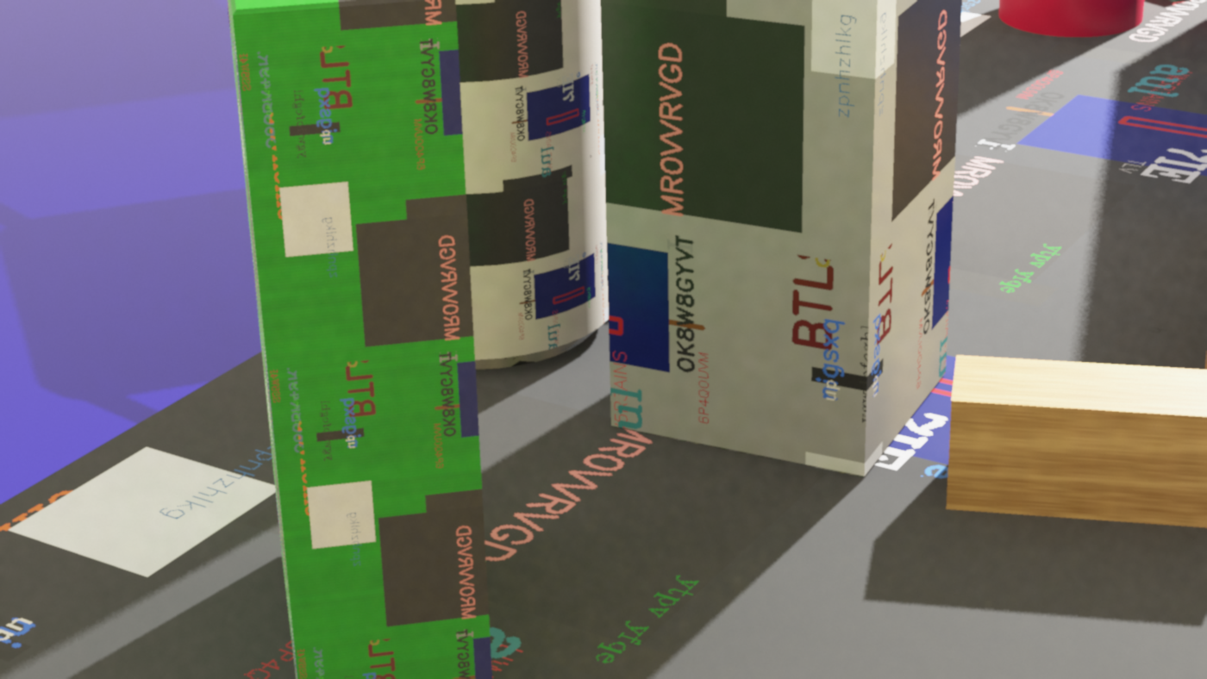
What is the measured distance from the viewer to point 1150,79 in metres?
0.875

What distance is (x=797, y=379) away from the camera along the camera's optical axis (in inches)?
23.03

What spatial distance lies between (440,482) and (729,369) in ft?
0.490

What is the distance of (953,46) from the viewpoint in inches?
23.45

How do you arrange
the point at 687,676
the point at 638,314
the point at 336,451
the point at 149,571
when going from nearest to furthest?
the point at 336,451 < the point at 687,676 < the point at 149,571 < the point at 638,314

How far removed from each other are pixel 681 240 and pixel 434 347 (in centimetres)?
14.9

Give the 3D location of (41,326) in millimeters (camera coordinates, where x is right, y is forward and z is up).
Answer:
(-710, 2839, 17)

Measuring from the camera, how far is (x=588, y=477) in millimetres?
592

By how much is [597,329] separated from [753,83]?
0.140m

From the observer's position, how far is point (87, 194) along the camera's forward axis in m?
3.257

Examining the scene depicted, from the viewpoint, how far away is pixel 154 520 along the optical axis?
1.893 ft

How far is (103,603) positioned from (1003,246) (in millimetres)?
325

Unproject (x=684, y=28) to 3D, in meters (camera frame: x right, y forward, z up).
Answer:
(0.020, 0.559, 0.078)

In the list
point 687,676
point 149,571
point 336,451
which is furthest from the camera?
point 149,571

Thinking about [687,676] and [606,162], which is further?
[606,162]

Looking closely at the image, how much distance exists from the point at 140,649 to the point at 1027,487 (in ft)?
0.726

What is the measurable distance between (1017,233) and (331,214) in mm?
358

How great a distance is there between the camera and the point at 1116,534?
55.9 centimetres

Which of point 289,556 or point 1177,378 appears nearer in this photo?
point 289,556

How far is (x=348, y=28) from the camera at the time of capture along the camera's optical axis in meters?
0.418

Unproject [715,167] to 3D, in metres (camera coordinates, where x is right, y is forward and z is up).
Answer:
(0.028, 0.571, 0.044)

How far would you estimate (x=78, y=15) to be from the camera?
4079 millimetres
